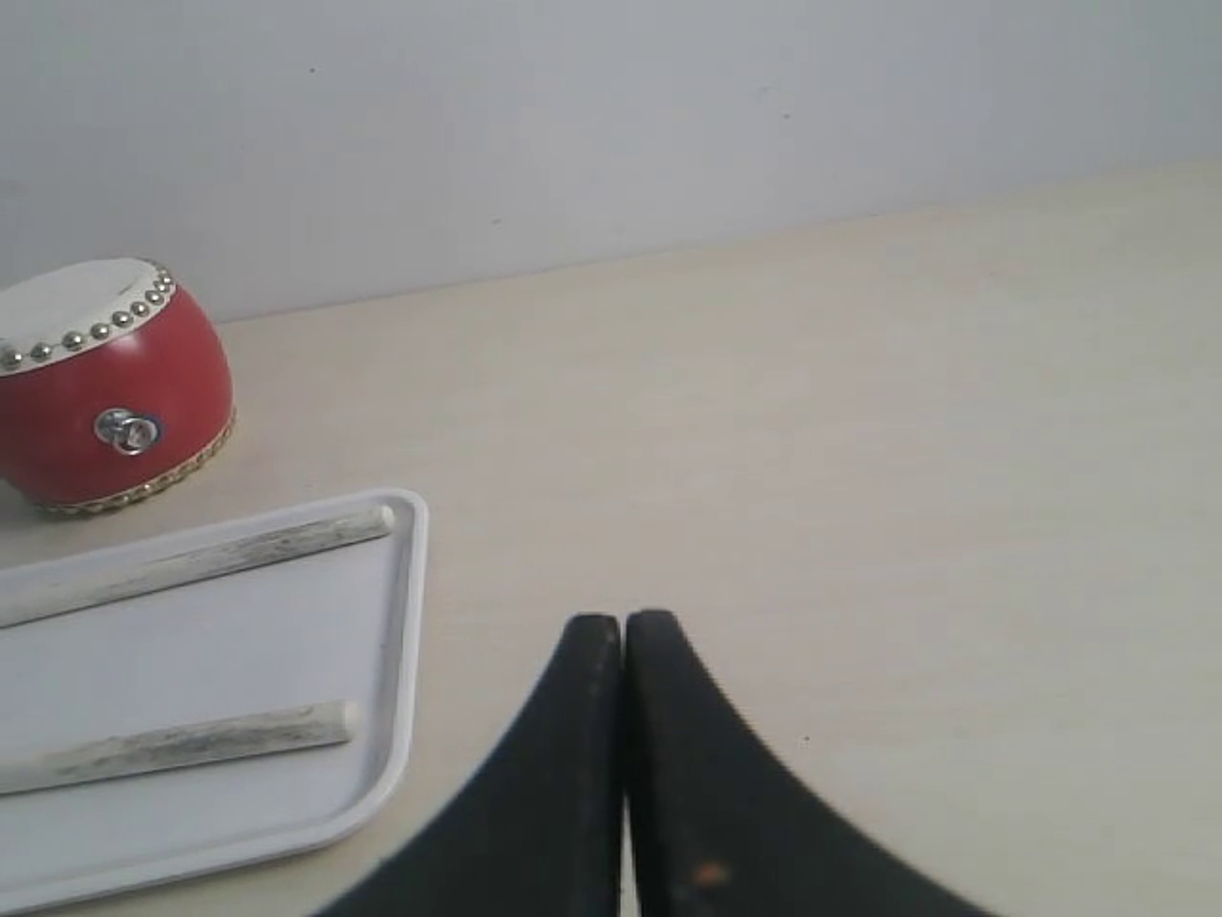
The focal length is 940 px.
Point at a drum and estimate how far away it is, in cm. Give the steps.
Pixel: (111, 394)
Opposite edges: (117, 258), (117, 507)
Apparent size = 507 - 258 = 249 px
Actual size ≈ 13.9 cm
Distance = focal length * actual size / apparent size = 940 * 13.9 / 249 = 52.5 cm
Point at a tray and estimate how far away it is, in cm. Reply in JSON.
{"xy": [394, 633], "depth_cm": 38.9}
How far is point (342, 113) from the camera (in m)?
0.615
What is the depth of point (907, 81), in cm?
59.4
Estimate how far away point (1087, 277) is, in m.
0.531
